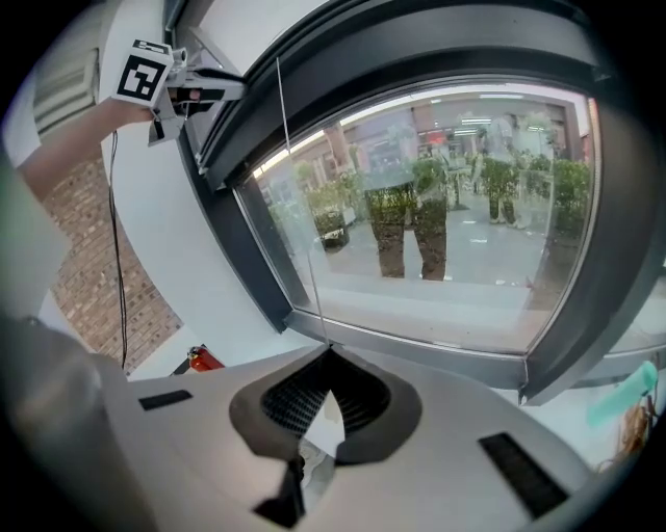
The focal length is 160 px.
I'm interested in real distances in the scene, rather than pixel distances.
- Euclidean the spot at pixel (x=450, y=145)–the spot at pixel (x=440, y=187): 7.3 cm.
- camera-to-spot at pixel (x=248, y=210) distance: 50.1 cm.
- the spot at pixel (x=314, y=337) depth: 58.7 cm.
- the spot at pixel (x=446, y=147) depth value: 18.4 cm.
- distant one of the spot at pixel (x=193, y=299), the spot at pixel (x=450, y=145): The spot at pixel (x=193, y=299).
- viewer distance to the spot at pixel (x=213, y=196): 41.1 cm.
